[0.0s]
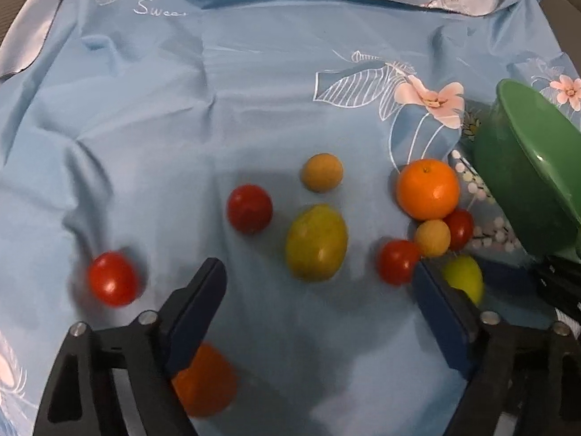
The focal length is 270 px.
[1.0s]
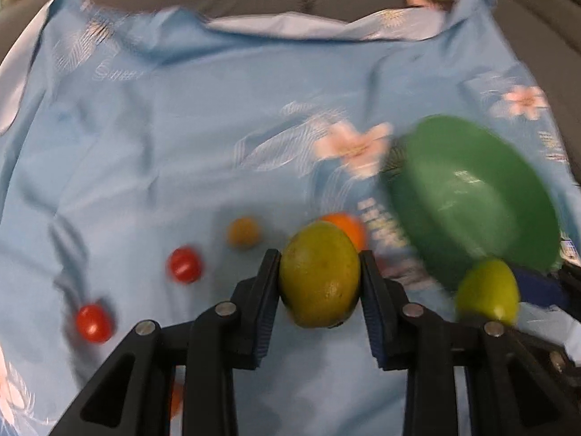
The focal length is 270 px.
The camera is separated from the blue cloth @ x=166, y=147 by 25 cm.
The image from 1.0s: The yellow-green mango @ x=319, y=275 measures 3 cm across.
